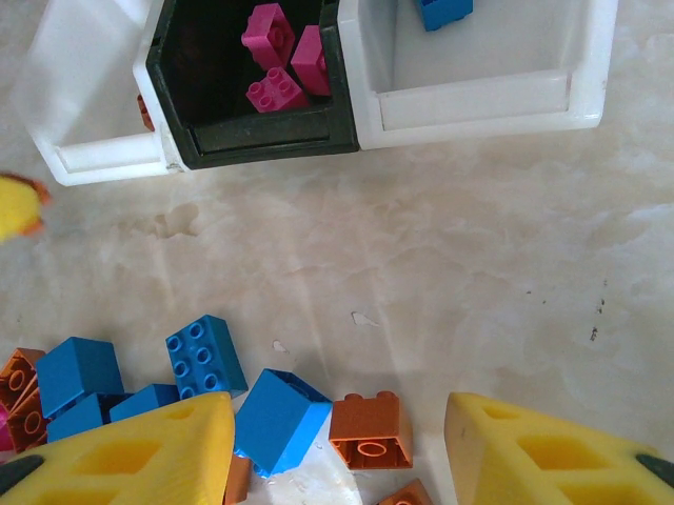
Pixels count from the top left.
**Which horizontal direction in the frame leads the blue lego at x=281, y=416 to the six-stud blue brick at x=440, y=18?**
right

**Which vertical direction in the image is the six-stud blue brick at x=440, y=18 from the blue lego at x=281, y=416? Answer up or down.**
up

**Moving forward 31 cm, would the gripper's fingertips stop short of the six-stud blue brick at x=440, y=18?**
No

